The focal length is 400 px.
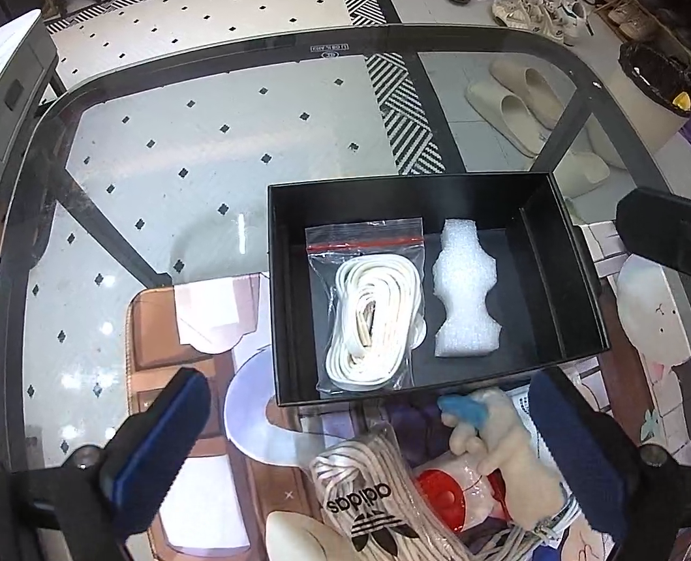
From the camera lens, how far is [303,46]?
1.255 feet

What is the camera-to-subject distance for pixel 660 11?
873 mm

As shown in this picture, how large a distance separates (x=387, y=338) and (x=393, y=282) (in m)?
0.037

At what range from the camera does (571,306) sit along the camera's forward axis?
0.700ft

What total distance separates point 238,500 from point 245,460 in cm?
2.7

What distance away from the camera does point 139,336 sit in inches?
10.10

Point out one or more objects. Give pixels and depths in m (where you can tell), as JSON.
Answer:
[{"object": "glass table", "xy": [165, 137]}, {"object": "cream plush toy", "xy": [504, 450], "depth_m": 0.188}, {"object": "black open box", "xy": [563, 274], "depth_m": 0.220}, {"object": "printed mat", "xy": [217, 476], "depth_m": 0.220}]

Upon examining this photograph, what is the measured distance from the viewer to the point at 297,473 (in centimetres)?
22.3

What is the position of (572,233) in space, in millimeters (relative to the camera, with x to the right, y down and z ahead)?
(133, -26, 207)

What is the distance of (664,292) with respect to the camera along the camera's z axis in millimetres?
272

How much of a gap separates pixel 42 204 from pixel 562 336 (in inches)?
19.03

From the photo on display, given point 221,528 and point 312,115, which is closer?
point 221,528

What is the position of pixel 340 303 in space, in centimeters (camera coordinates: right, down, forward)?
(-0.3, 1.4, 24.6)

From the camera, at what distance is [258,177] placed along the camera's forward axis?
32.44 inches

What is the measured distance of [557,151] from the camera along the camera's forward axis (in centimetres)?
49.9

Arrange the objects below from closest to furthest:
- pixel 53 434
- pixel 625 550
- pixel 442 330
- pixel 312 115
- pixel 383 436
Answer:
1. pixel 625 550
2. pixel 383 436
3. pixel 442 330
4. pixel 53 434
5. pixel 312 115

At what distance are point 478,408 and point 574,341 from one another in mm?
72

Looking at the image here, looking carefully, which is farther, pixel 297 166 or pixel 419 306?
pixel 297 166
